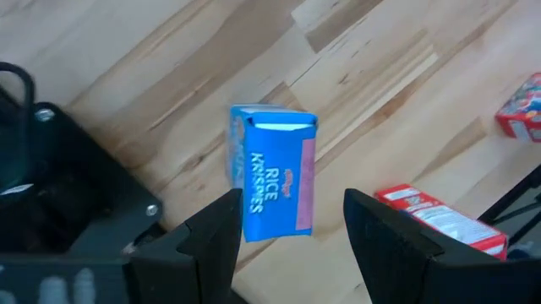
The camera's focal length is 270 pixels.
Depth to the red box at (x=472, y=232), please. [centimeters] Round it.
22 centimetres
How far from the tips of my gripper is the blue cereal box at (x=271, y=153) (centimeters)? Round it.
4 centimetres
quick check: the red box at (x=472, y=232) left or right of the tool tip
right
Find how much the red box at (x=472, y=232) is above or below the end effector axis, per the wrist camera. [centimeters] Round it.
down 8 centimetres
